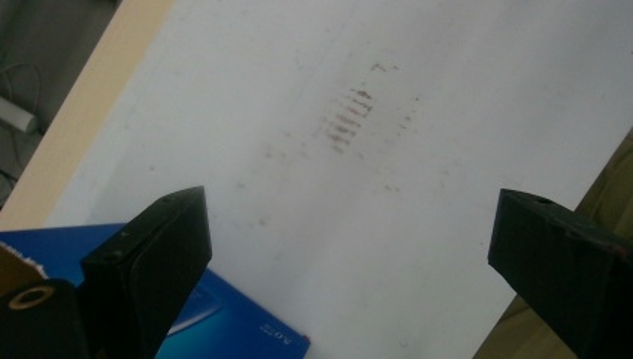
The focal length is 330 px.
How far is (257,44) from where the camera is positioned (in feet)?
1.238

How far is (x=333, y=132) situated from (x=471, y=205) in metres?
0.162

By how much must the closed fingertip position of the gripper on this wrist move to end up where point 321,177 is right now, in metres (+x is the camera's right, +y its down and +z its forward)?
(-0.004, -0.011, 0.244)

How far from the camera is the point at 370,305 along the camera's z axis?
0.343 metres

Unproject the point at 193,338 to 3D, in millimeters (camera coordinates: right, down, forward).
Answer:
(-103, 132, 268)

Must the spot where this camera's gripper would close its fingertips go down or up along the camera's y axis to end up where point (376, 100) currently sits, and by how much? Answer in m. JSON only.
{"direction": "up", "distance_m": 0.093}

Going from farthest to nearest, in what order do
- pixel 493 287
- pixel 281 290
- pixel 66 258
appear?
pixel 281 290 > pixel 493 287 > pixel 66 258

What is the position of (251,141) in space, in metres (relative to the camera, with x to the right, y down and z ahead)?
(-0.075, -0.045, 0.374)

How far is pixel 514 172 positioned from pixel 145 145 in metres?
0.418

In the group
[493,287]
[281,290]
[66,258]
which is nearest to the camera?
[66,258]

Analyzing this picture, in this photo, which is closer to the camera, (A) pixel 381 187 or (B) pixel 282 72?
(A) pixel 381 187

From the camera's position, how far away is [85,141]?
1.363ft

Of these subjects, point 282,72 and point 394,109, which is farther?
point 282,72

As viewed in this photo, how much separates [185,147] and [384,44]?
0.844ft

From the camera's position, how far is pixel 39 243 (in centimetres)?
25.5

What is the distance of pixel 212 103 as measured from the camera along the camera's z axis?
1.261ft

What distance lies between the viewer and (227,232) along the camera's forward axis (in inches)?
14.73

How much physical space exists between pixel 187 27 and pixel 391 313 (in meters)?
0.407

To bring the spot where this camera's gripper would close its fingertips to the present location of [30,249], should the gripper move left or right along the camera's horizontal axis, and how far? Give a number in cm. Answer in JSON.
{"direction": "left", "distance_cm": 22.6}

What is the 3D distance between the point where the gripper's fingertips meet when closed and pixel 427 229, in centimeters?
25.0

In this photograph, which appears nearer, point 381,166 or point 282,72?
point 381,166

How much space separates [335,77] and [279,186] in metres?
0.136

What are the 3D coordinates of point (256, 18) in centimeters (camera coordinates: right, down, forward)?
(-7.2, -18.9, 37.9)

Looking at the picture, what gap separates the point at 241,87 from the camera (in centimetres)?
37.9

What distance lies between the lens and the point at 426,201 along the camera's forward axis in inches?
13.27

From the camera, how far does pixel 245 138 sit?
0.375 meters

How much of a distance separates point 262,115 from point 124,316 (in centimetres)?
32.7
